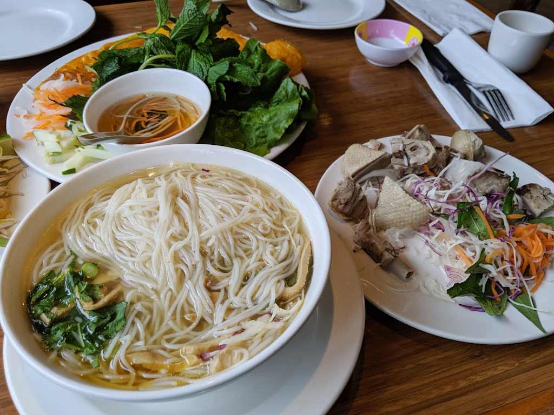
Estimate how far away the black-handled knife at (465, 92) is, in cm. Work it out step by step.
Opposite edges: (421, 42), (512, 142)
Actual size across the view ≈ 16.4 cm
Apparent size = √((512 − 421)² + (142 − 42)²) = 135 px
Focal length ≈ 450 px
Depth = focal length × actual size / apparent size = 450 × 16.4 / 135 = 54.7 cm
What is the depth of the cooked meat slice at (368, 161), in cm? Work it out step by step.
Opposite edges: (341, 162), (388, 161)
Actual size across the view ≈ 4.3 cm
Apparent size = √((388 − 341)² + (162 − 161)²) = 47 px
Depth = focal length × actual size / apparent size = 450 × 4.3 / 47 = 41.2 cm
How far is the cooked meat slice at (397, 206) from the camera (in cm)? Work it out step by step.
Opposite edges: (372, 211), (429, 211)
Actual size across the view ≈ 4.7 cm
Apparent size = 429 − 372 = 57 px
Depth = focal length × actual size / apparent size = 450 × 4.7 / 57 = 37.1 cm
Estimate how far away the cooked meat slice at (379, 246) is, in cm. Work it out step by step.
Opposite edges: (355, 225), (392, 262)
Actual size across the view ≈ 4.1 cm
Apparent size = √((392 − 355)² + (262 − 225)²) = 52 px
Depth = focal length × actual size / apparent size = 450 × 4.1 / 52 = 35.5 cm
